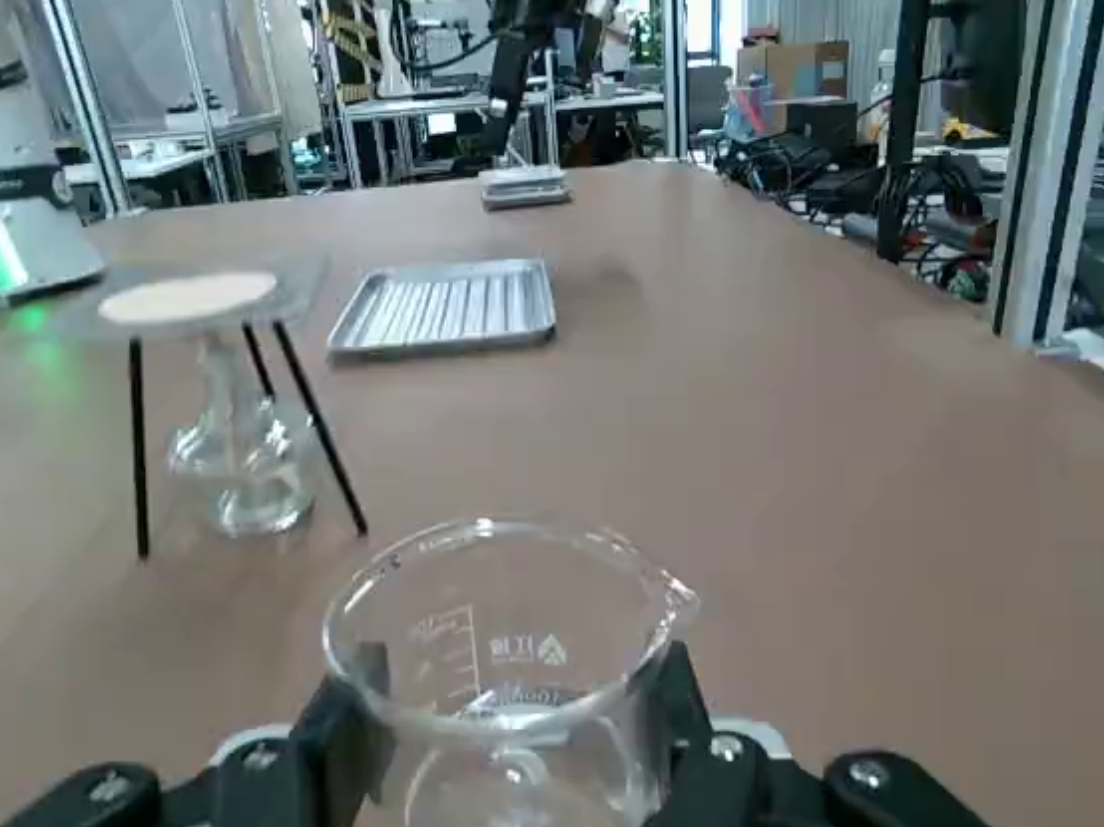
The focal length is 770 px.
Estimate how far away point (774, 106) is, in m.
1.450
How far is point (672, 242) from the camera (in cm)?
95.6
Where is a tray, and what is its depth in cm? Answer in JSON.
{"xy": [425, 309], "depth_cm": 74.1}
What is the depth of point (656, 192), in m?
1.297
